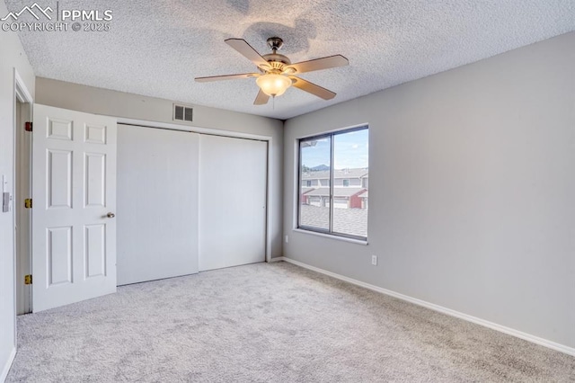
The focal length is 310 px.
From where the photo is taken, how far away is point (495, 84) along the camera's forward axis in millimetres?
2799

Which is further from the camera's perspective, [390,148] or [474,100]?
[390,148]

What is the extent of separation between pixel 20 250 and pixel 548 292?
189 inches

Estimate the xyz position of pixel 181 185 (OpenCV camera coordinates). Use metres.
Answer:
(-1.51, -0.08, 4.42)

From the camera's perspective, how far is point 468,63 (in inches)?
116

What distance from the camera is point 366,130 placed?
4117mm

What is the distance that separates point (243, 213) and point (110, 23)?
3269 mm

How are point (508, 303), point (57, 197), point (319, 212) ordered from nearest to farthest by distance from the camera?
point (508, 303), point (57, 197), point (319, 212)

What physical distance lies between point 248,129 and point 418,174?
2740mm

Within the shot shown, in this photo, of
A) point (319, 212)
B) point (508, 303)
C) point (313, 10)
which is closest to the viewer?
point (313, 10)

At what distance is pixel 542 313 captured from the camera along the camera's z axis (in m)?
2.50

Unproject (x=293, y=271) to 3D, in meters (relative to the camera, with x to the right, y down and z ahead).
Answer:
(0.09, 1.20, 4.64)

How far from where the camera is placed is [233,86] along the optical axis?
3670 millimetres

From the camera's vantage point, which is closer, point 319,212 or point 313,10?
point 313,10

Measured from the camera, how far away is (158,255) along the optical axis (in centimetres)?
423

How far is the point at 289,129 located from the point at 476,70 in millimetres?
2942

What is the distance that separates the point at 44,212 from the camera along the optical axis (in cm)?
318

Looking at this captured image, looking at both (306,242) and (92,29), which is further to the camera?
(306,242)

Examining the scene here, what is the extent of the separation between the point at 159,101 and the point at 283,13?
2662 millimetres

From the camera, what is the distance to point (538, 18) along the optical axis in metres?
2.18

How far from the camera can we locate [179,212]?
4395 mm

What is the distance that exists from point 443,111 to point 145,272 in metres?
4.09

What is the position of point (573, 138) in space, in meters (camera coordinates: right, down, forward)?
(2.18, -0.41, 2.36)
